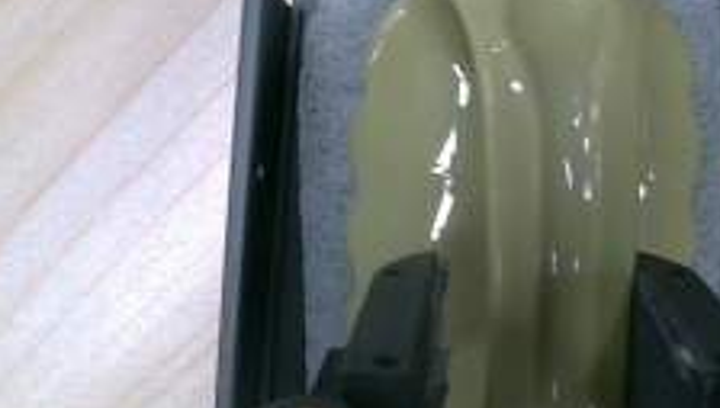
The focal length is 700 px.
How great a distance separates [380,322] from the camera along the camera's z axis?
0.083 metres

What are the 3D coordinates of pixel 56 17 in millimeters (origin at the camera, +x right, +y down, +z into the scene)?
(-60, -37, 154)

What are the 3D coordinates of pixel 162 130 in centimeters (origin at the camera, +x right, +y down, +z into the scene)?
(-4.0, -1.5, 15.4)

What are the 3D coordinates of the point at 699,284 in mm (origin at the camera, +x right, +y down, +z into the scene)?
(45, 11, 87)

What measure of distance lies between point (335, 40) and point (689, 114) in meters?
0.060

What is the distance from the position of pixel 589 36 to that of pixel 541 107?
0.012 m

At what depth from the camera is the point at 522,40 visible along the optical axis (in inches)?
3.67

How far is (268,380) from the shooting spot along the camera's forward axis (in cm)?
14.4

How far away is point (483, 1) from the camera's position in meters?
0.094

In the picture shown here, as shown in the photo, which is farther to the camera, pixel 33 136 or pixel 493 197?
pixel 33 136

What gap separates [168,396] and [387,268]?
0.084 meters

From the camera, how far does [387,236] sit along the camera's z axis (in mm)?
111

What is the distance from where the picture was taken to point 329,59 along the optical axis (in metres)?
0.124

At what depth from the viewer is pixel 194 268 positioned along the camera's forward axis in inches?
6.14

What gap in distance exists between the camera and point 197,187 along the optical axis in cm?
15.5

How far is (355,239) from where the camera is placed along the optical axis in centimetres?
11.7

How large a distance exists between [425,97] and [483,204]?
0.018 metres

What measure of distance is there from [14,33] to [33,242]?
42 millimetres

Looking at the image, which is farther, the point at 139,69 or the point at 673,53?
the point at 139,69

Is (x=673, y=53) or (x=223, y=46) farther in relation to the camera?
(x=223, y=46)
